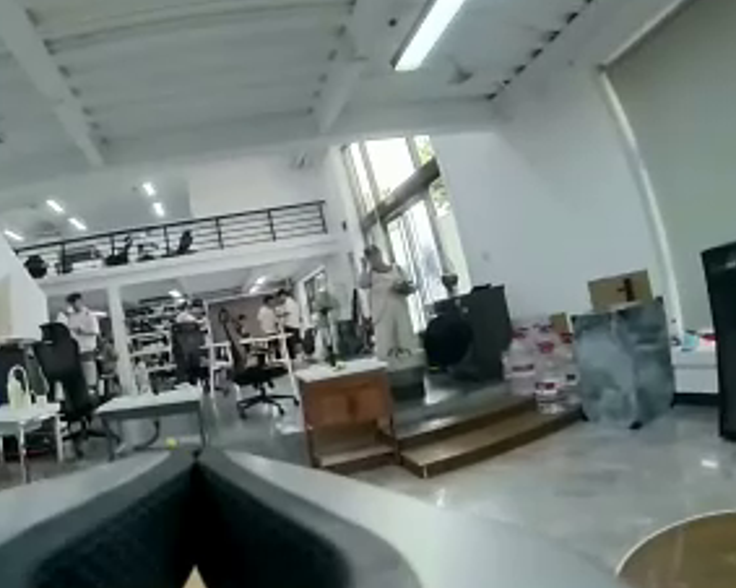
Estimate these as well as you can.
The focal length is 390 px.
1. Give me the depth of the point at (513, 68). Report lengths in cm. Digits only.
348
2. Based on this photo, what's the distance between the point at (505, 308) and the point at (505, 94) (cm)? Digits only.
203
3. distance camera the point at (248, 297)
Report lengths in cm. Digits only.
575
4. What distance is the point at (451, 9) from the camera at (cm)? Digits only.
188
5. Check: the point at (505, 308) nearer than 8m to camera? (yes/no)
yes
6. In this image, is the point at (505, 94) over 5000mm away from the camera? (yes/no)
no
